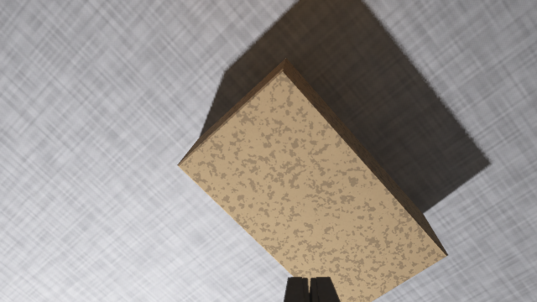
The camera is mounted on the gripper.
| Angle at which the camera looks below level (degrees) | 69 |
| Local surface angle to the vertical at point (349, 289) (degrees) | 90 |
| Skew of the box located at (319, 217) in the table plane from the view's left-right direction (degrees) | 47 |
